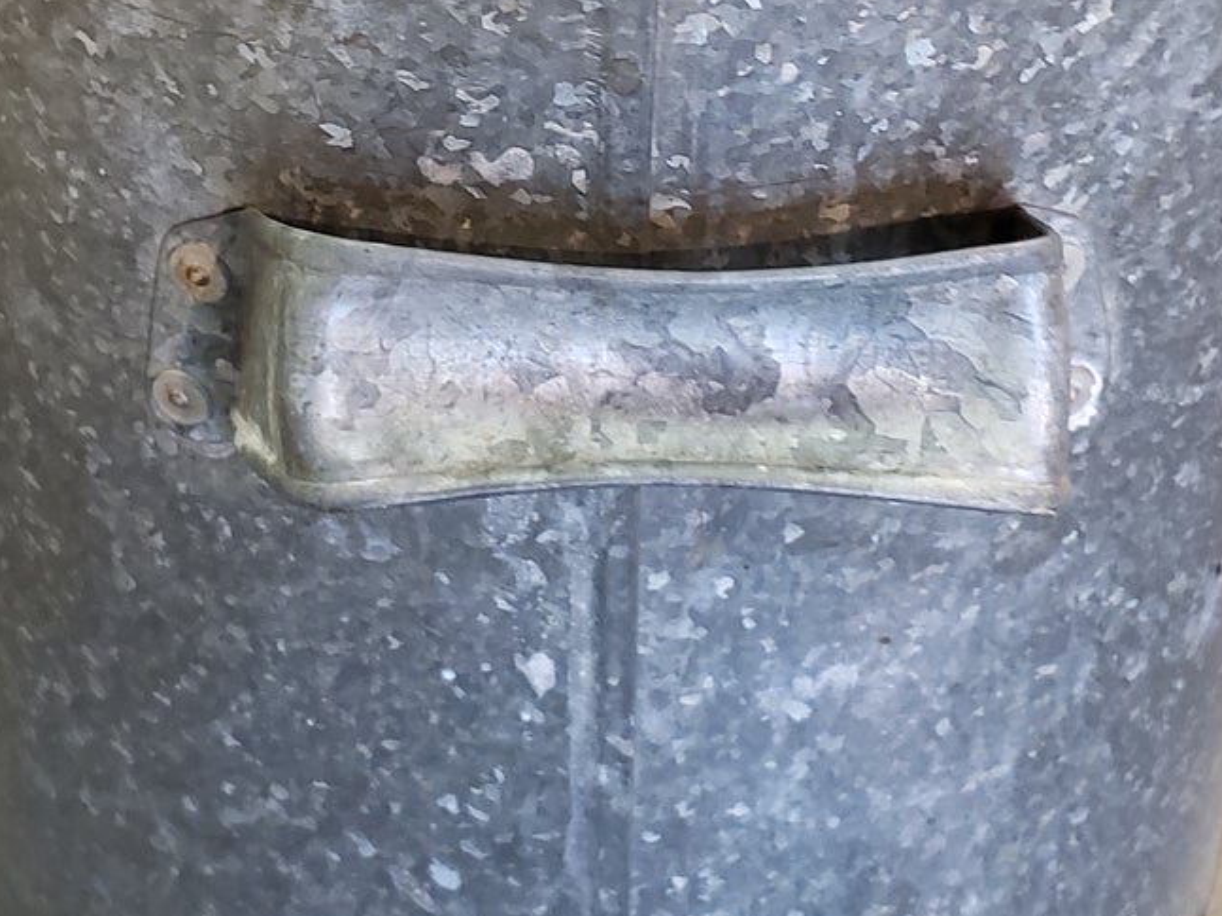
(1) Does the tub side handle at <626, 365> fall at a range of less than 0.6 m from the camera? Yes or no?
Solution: No.
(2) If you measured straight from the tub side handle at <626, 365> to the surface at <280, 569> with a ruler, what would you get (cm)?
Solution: 11.8
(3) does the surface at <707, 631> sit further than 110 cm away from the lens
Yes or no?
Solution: No.
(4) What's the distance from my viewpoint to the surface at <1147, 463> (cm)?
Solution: 85.1
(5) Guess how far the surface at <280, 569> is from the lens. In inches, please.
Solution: 33.1
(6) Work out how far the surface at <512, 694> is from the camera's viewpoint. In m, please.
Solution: 0.843
